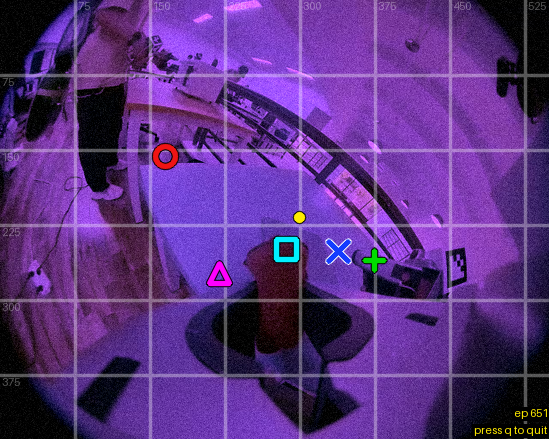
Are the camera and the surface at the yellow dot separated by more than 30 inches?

No.

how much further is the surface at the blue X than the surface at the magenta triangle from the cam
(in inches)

8.2 inches, approximately.

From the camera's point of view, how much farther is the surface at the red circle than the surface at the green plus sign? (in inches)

by 39.1 inches

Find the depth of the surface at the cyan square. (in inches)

It's roughly 3.6 inches from the lens.

